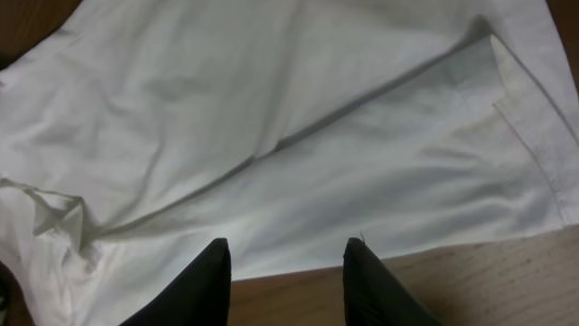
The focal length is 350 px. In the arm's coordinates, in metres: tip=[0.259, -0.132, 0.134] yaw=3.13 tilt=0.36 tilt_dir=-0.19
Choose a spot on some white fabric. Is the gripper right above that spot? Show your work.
White fabric: at (224, 42)
Spot straight below the gripper: (369, 116)
Gap right in the image ~ -0.103 m
Gap up in the image ~ 0.042 m
Image right, in the arm's axes = (cos(yaw), sin(yaw)) = (cos(3.13), sin(3.13)) = (-1.000, 0.012)
Image up, in the arm's axes = (-sin(yaw), cos(yaw)) = (-0.012, -1.000)
Move = gap right * image right + gap up * image up = -0.103 * (-1.000, 0.012) + 0.042 * (-0.012, -1.000) = (0.102, -0.043) m
New position = tip + move = (0.259, -0.132) + (0.102, -0.043) = (0.361, -0.175) m
Distance to move = sqrt(0.102**2 + (-0.043)**2) = 0.111 m
Lined up (within 0.02 m)? 0.111 >= 0.02, so no
